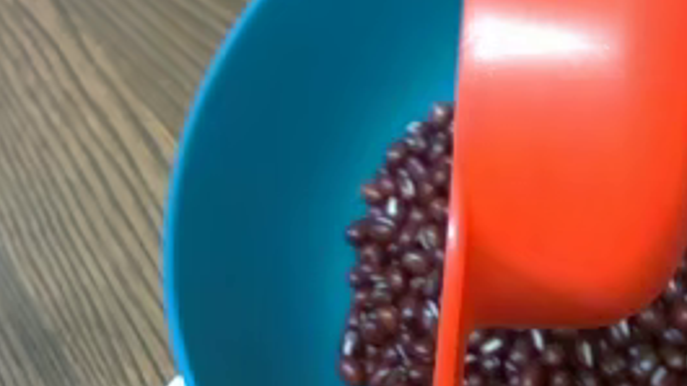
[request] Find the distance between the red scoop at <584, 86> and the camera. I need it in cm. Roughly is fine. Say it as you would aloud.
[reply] nine centimetres
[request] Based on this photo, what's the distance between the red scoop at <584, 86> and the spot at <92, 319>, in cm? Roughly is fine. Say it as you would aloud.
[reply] twenty-four centimetres
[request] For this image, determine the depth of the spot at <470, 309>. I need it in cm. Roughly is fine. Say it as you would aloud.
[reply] ten centimetres
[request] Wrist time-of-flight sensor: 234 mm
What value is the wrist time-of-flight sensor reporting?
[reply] 234 mm
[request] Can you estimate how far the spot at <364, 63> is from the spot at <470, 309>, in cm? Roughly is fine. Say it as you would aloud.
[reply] twelve centimetres
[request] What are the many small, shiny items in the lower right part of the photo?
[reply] They look like dark red beans.
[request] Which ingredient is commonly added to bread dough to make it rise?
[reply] Yeast
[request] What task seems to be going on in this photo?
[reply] Beans seem to be getting scooped from or poured into a bowl.
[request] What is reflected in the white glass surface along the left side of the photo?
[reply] The surface on the left isn't white glass; it is brown with a wood-like grain.
